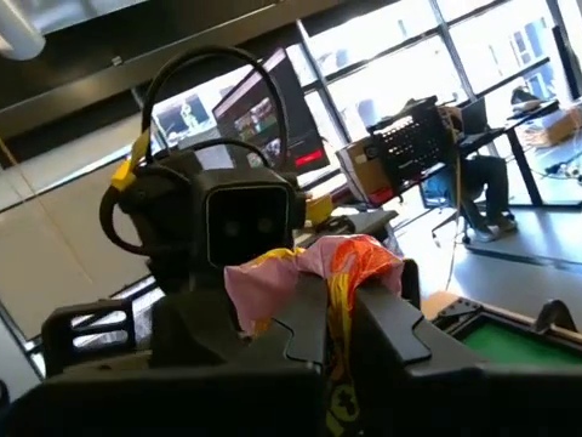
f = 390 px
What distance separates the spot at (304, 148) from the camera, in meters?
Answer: 1.07
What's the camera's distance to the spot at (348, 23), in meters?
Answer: 3.82
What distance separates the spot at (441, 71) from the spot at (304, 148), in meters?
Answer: 3.65
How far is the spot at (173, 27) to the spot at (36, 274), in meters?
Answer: 2.31
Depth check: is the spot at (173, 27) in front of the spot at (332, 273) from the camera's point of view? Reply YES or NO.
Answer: NO
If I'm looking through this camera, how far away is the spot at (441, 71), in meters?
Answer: 4.08
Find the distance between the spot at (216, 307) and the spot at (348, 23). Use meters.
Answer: 4.18
